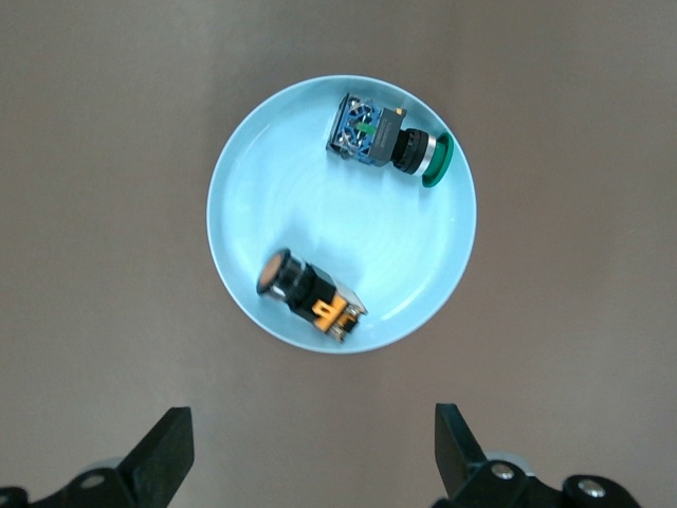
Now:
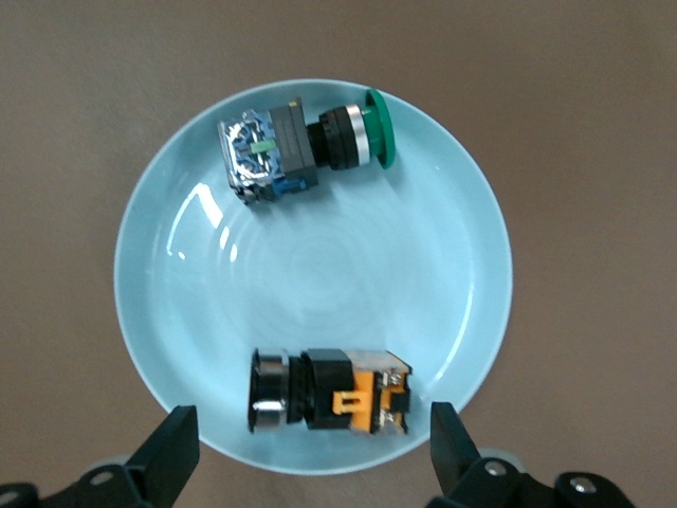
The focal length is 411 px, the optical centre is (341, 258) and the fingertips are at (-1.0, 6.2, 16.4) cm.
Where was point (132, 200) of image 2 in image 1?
[261, 104]
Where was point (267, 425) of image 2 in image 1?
[271, 296]
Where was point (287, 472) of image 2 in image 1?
[260, 325]
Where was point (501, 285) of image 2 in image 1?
[440, 295]
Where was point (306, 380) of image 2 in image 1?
[307, 284]
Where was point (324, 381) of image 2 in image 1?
[317, 290]
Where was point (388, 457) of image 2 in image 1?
[318, 349]
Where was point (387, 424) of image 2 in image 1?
[334, 333]
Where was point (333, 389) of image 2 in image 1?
[319, 298]
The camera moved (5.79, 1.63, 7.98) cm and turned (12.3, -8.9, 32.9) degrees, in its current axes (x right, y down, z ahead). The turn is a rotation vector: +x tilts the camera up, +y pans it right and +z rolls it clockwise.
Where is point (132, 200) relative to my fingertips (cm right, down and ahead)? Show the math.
Match in image 1: (261, 104)
Lens distortion: small
With the camera's turn undone = (261, 104) rotated by (-12.3, 8.9, -32.9) degrees = (283, 242)
Shift in x = 283 - 132 = 151 px
Pixels from centre = 283 - 341 = -58 px
Depth = (focal length × move right - pixels from centre × move ahead) / shift = (411 × 5.79 - (-58) × 7.98) / 151 = (2379.69 - (-462.84)) / 151 = 2842.53 / 151 = 18.8 cm
Right of the camera = (x - centre x) × depth / focal length = (132 - 341) × 18.8 / 411 = -9.6 cm
Down from the camera = (y - centre y) × depth / focal length = (200 - 258) × 18.8 / 411 = -2.7 cm
From the fingertips = (right, down, depth) - fingertips = (-9.6, -2.7, 18.8) - (-1.0, 6.2, 16.4) = (-8.6, -8.9, 2.4) cm
Between the fingers? no
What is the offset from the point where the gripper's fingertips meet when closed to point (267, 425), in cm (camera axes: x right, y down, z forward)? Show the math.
Match in image 1: (271, 296)
Lens distortion: small
With the camera's turn undone = (271, 296) rotated by (-12.3, 8.9, -32.9) degrees = (389, 398)
Shift in x = 389 - 267 = 122 px
Pixels from centre = 389 - 341 = 48 px
Depth = (focal length × move right - pixels from centre × move ahead) / shift = (411 × 5.79 - 48 × 7.98) / 122 = (2379.69 - 383.04) / 122 = 1996.65 / 122 = 16.4 cm
Right of the camera = (x - centre x) × depth / focal length = (267 - 341) × 16.4 / 411 = -3.0 cm
Down from the camera = (y - centre y) × depth / focal length = (425 - 258) × 16.4 / 411 = 6.7 cm
From the fingertips = (right, down, depth) - fingertips = (-3.0, 6.7, 16.4) - (-1.0, 6.2, 16.4) = (-2.0, 0.5, 0.0) cm
Between the fingers? yes
